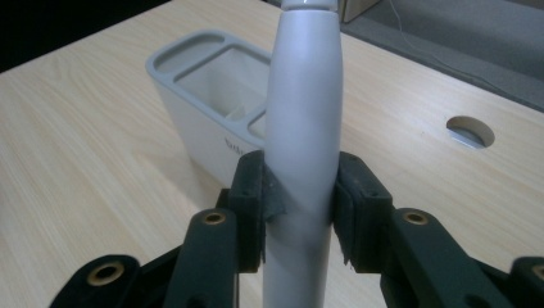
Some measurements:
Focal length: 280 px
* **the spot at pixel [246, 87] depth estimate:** 271 millimeters
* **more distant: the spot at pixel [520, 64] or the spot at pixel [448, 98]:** the spot at pixel [520, 64]
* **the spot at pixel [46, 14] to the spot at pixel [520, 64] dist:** 1968 millimeters
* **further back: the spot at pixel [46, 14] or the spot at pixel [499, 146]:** the spot at pixel [46, 14]
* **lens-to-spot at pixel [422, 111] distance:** 337 millimeters
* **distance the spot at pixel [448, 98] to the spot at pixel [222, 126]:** 312 millimeters
